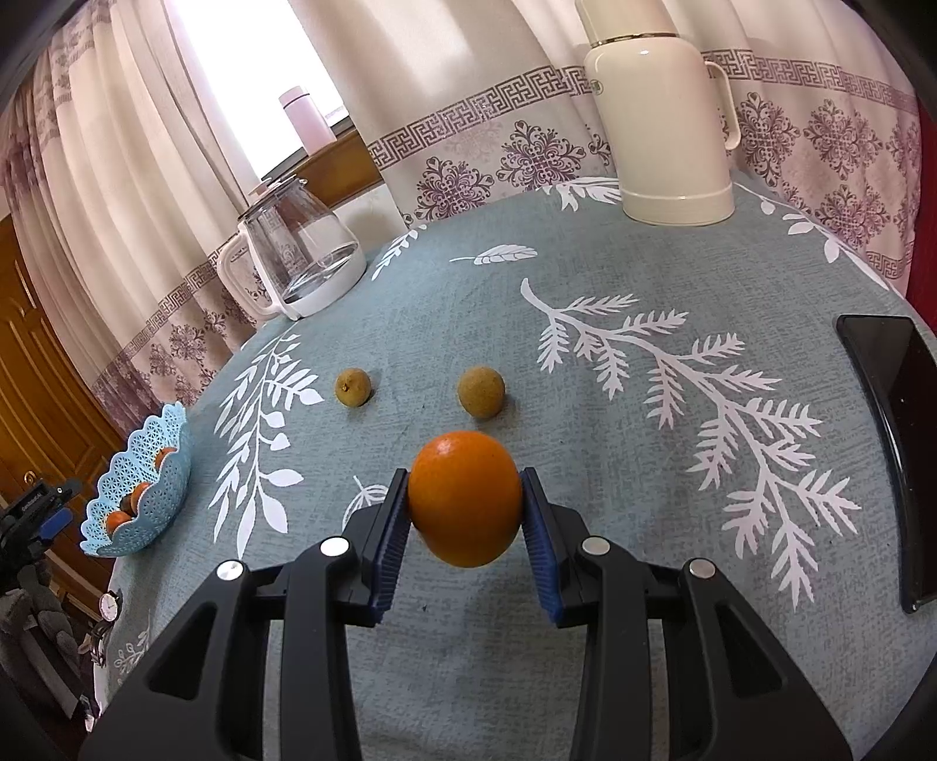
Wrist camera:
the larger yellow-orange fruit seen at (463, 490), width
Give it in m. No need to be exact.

Around 0.03 meters, I'd say.

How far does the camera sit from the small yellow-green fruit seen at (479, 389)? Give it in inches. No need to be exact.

I'd estimate 7 inches.

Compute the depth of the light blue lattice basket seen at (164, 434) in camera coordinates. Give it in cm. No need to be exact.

The depth is 33 centimeters.

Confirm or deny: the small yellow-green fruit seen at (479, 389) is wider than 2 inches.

no

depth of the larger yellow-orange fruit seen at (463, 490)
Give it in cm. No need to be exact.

10 centimeters, roughly.

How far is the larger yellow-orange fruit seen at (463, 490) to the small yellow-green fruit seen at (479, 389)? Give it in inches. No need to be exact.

The distance is about 4 inches.

